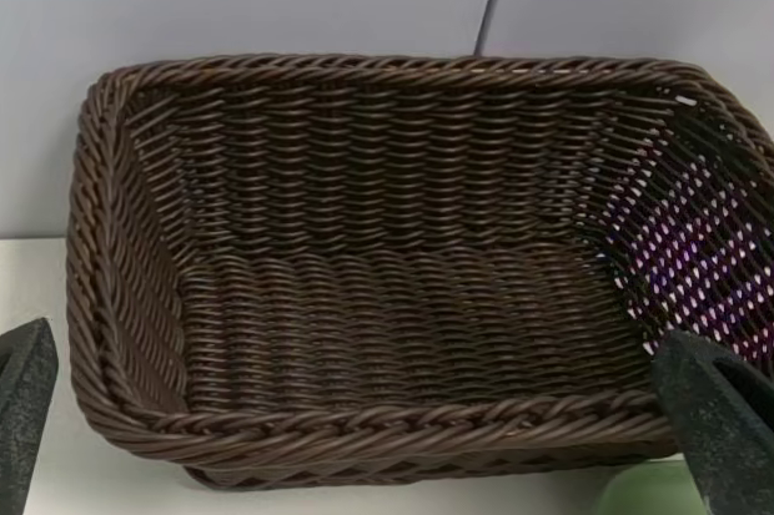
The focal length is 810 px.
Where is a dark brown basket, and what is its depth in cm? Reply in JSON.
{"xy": [398, 243], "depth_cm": 42.4}
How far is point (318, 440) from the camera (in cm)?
25.4
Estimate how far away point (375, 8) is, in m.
0.35
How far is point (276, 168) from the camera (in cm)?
38.7
